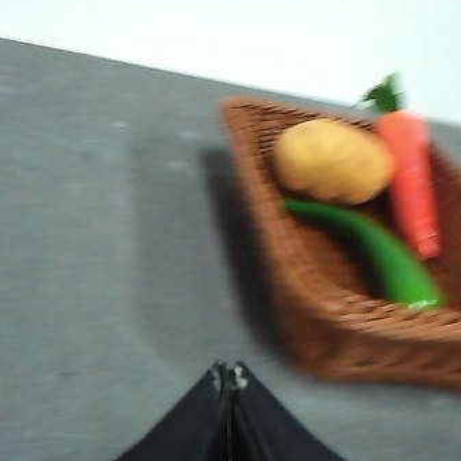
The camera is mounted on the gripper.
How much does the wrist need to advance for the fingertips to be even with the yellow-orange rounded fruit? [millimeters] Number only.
349
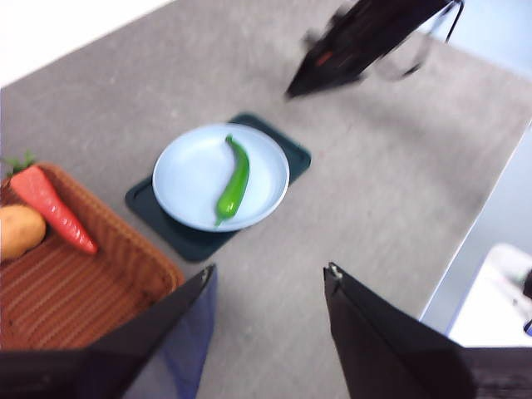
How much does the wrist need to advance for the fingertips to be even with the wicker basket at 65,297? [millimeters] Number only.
277
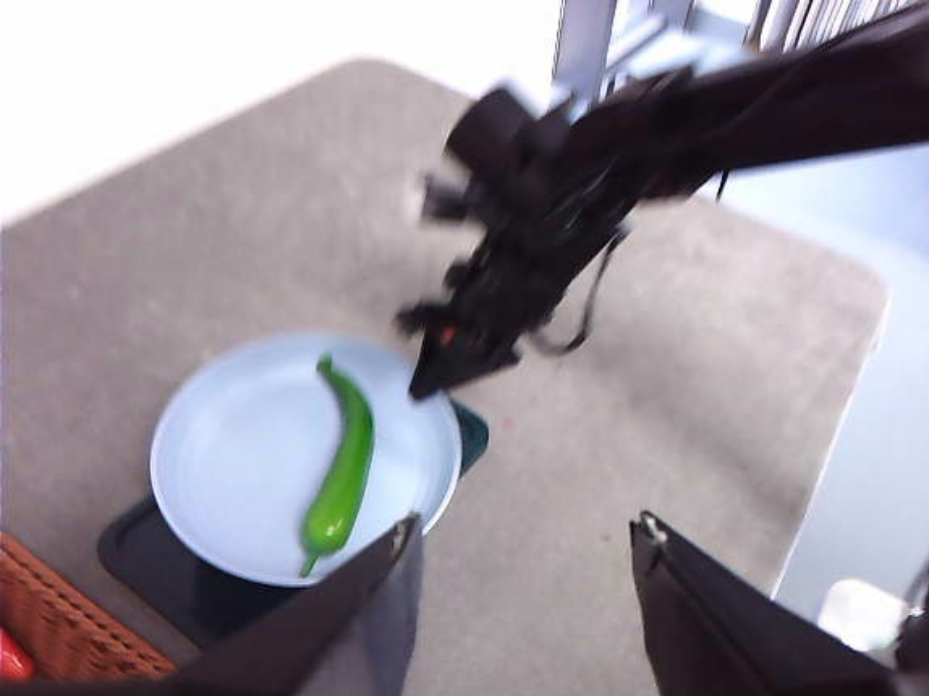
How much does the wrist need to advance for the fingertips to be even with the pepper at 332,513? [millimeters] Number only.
353
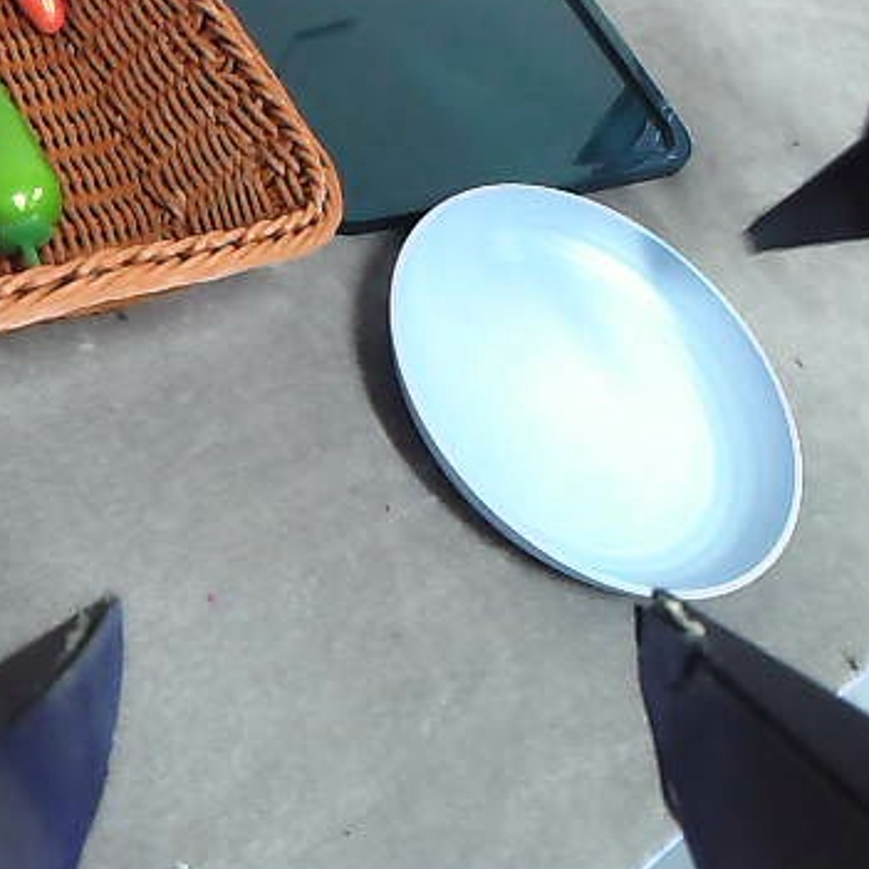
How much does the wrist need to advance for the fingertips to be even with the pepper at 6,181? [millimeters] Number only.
243
